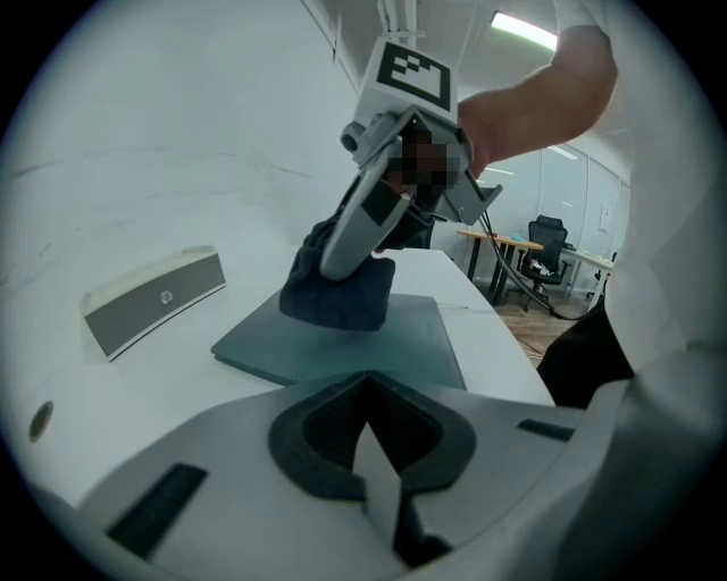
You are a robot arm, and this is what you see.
- Range to the cloth @ (340, 296)? A rough figure will do.
- approx. 12 cm
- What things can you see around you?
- Laptop-like flat slab, dark cloth, grey-fronted box, another gripper, desks, office chair
- Kindly provide the distance between the surface at (256, 305) and the cloth @ (340, 296). A rough figure will do.
- approx. 17 cm
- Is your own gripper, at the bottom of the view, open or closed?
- Closed, or nearly so
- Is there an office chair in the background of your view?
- Yes, there is.
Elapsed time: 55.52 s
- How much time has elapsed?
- 55.52 s
